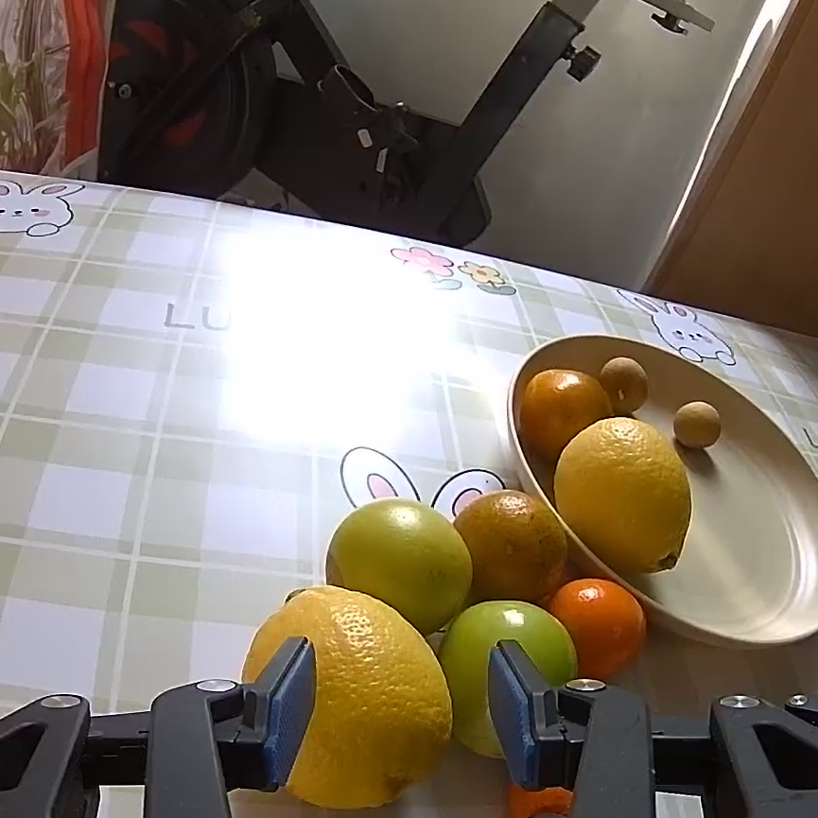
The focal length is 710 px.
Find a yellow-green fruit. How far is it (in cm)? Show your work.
Pixel: (393, 550)
Endpoints: (339, 524), (466, 591)
Apparent span = √((466 − 339)² + (591 − 524)²) = 144 px
Physical span ≈ 4.4 cm
Depth = focal length × physical span ÷ apparent span = 710 × 4.4 ÷ 144 = 21.7 cm
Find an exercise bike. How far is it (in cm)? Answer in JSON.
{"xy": [200, 107], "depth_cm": 98.7}
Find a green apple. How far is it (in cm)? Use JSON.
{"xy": [467, 644], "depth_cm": 20.2}
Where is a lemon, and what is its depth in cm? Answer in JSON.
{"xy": [377, 730], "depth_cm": 16.4}
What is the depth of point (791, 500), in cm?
34.1
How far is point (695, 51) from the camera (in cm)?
99.0
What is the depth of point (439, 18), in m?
1.073
